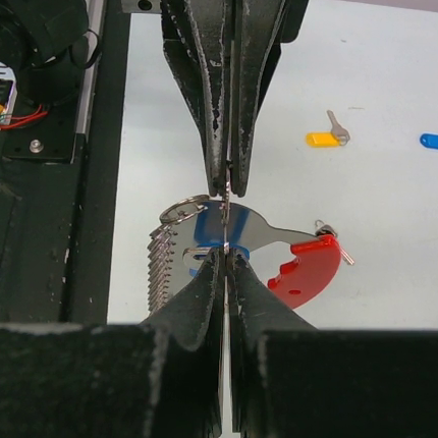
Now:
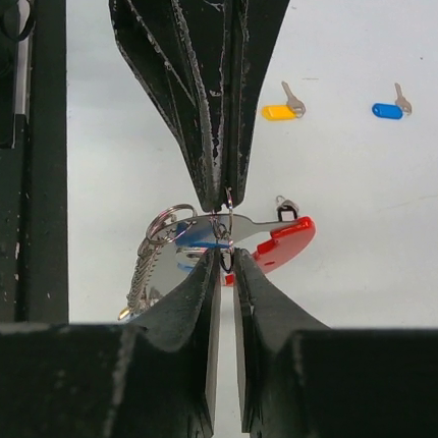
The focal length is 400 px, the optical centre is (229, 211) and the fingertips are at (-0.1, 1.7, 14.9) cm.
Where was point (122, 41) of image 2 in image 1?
[168, 48]
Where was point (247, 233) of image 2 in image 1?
[264, 240]
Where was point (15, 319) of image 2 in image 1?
[59, 319]
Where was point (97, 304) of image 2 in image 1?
[133, 310]
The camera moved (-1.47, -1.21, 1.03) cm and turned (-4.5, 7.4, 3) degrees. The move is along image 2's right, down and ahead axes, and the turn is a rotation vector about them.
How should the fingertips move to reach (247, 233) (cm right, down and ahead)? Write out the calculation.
Same point in image 1: (264, 240)
Lens distortion: small
With the camera's turn undone = (264, 240) rotated by (4.5, -7.4, -3) degrees = (213, 208)
Shift in x = 213 - 247 = -34 px
Pixels from centre = 213 - 229 = -16 px
Depth = (focal length * move right - pixels from centre * move ahead) / shift = (400 * (-1.47) - (-16) * 1.03) / (-34) = (-588 - (-16.48)) / (-34) = -571.52 / (-34) = 16.8 cm
Right of the camera = (x - centre x) * depth / focal length = (247 - 229) * 16.8 / 400 = 0.8 cm
Down from the camera = (y - centre y) * depth / focal length = (233 - 211) * 16.8 / 400 = 0.9 cm
Offset = (right, down, depth) - fingertips = (0.8, 0.9, 16.8) - (-0.1, 1.7, 14.9) = (0.9, -0.8, 1.9) cm
If I closed now, would that point be between the fingertips? no
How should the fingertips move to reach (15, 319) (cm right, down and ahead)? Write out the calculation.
Same point in image 1: (59, 319)
Lens distortion: small
With the camera's turn undone = (59, 319) rotated by (4.5, -7.4, -3) degrees = (4, 302)
Shift in y = 302 - 319 = -17 px
Pixels from centre = 302 - 211 = 91 px
Depth = (focal length * move down - pixels from centre * move ahead) / shift = (400 * (-1.21) - 91 * 1.03) / (-17) = (-484 - 93.73) / (-17) = -577.73 / (-17) = 34.0 cm
Right of the camera ~ -18.4 cm
Down from the camera ~ 9.3 cm
Offset = (right, down, depth) - fingertips = (-18.4, 9.3, 34.0) - (-0.1, 1.7, 14.9) = (-18.3, 7.6, 19.1) cm
If I closed now, would that point be between the fingertips? no
